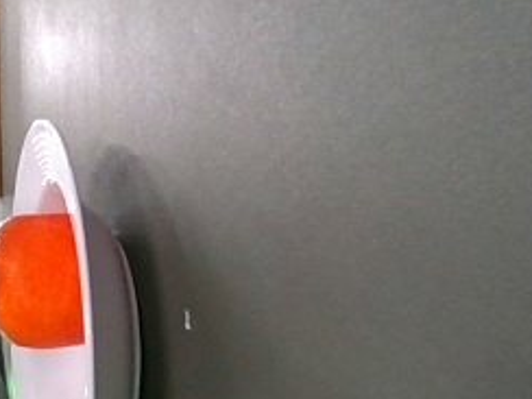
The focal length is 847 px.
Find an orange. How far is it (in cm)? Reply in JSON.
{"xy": [38, 280], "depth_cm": 37.3}
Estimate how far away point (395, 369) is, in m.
0.187
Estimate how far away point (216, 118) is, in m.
0.281
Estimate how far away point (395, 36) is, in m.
0.180
